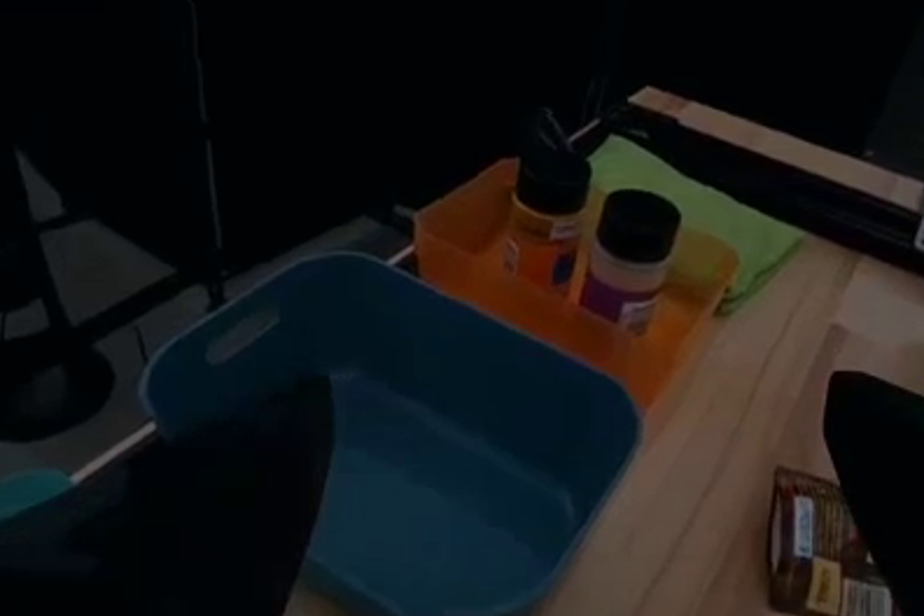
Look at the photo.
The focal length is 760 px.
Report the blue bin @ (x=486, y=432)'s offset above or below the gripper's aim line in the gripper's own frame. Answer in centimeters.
Down: 16.8cm.
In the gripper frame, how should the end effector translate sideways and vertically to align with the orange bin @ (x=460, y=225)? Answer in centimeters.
Left: 5.3cm, then down: 8.6cm.
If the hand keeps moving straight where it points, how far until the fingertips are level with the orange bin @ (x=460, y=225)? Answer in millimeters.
402mm.
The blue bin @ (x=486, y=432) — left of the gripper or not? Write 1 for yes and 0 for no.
1
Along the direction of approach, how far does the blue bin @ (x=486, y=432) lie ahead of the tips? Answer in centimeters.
27.0cm.
